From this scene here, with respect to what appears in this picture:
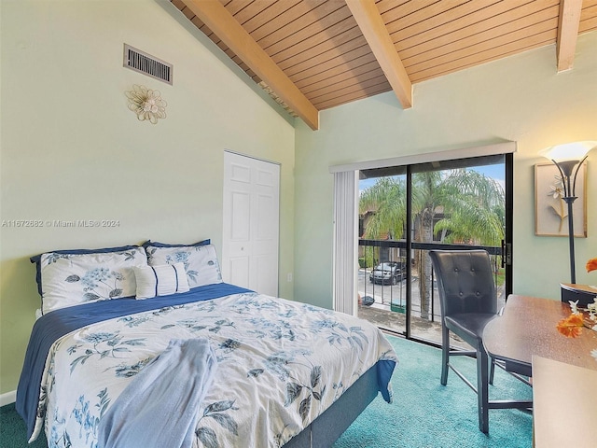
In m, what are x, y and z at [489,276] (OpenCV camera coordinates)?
(1.51, 0.42, 2.26)

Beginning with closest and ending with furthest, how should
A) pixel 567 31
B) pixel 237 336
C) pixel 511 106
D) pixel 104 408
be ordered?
pixel 104 408 < pixel 237 336 < pixel 567 31 < pixel 511 106

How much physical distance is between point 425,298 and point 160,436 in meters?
2.93

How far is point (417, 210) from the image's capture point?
3098 millimetres

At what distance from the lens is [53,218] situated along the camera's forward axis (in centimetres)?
213

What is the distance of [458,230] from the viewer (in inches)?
112

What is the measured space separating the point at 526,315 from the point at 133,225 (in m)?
2.91

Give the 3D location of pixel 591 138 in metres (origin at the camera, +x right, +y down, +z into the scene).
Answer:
(2.24, -0.65, 2.18)

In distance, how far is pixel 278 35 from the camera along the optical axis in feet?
9.33

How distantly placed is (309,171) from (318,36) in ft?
5.16

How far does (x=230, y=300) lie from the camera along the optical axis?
7.17ft

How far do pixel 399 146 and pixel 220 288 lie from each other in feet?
7.73

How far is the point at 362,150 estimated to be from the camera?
341 centimetres

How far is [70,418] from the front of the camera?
1.11 metres

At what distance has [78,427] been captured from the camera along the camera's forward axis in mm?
1049

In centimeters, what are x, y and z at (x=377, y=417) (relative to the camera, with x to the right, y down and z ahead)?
(51, 125, 184)

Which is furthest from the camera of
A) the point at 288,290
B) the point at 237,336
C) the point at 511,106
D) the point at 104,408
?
the point at 288,290

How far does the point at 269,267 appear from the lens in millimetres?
3799

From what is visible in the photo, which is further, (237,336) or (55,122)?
(55,122)

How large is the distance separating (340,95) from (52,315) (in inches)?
133

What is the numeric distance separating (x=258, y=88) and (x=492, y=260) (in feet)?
10.7

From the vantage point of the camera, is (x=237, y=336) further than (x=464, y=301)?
No

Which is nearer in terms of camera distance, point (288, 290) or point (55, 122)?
point (55, 122)
